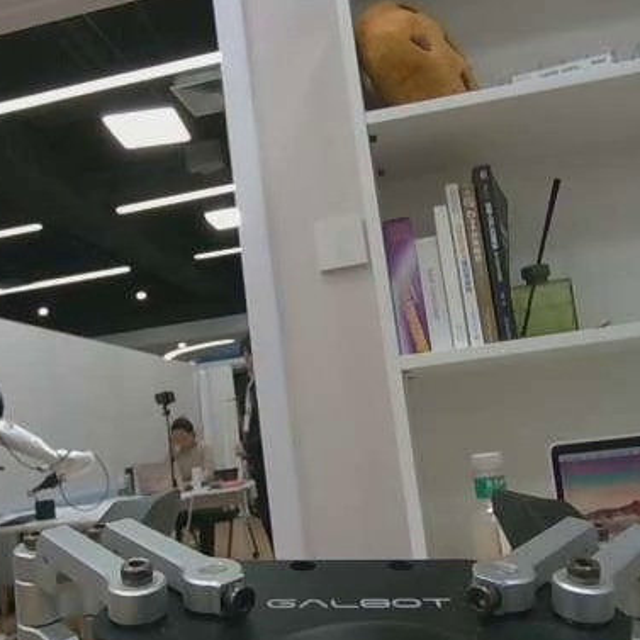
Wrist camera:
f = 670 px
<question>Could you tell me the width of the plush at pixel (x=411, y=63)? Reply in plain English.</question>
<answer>Something like 13.7 cm.</answer>
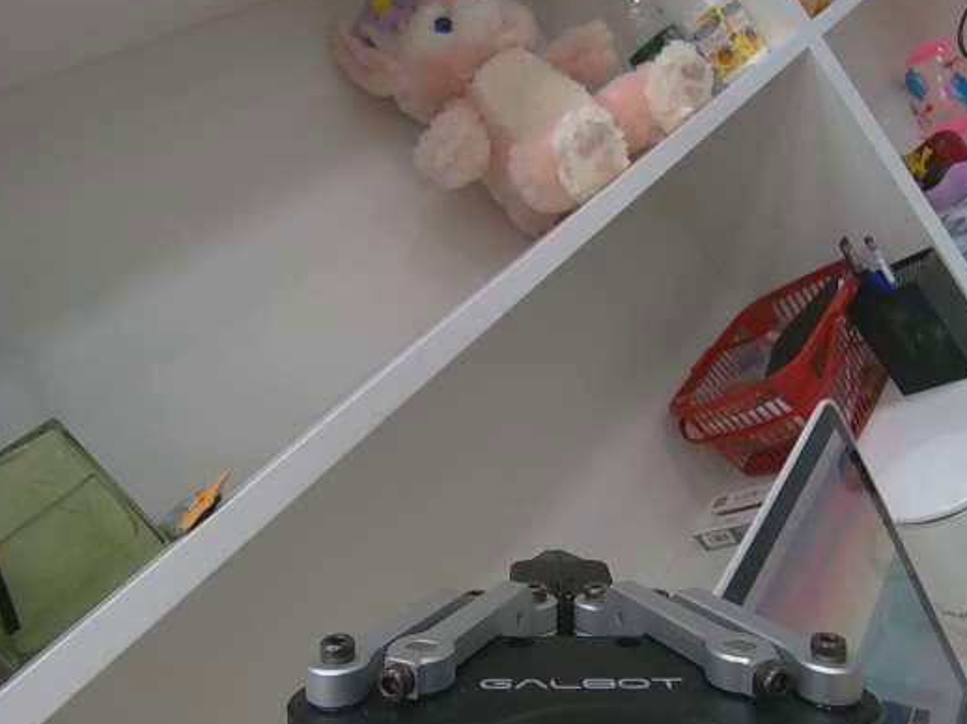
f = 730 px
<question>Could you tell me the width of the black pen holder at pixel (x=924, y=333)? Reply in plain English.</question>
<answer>Something like 9.7 cm.</answer>
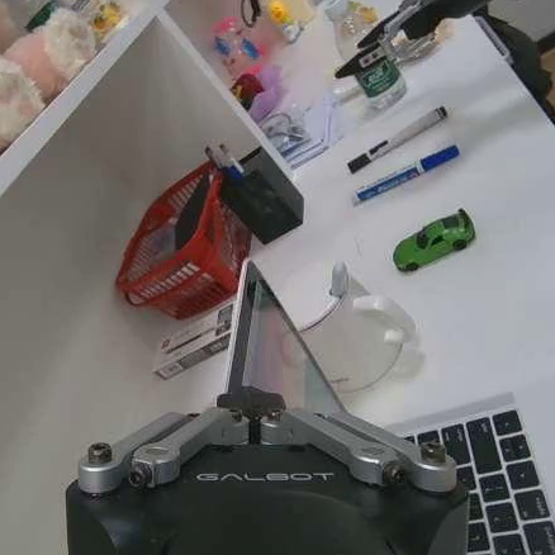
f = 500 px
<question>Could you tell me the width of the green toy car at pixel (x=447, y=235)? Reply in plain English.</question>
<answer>Something like 3.5 cm.</answer>
